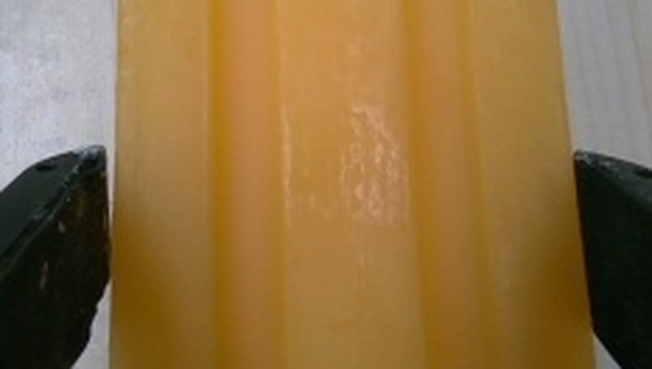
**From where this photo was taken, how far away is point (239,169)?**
~79 millimetres

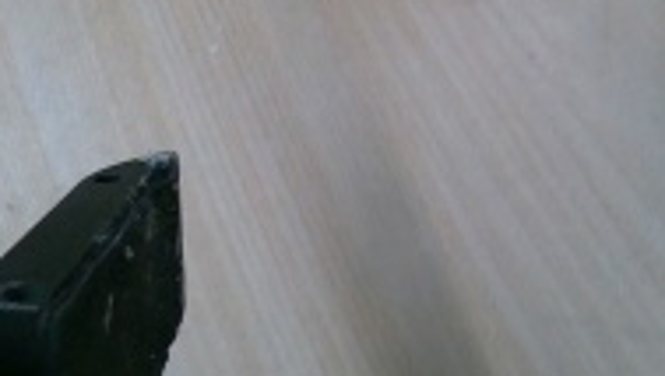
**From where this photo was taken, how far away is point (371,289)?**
~173 millimetres

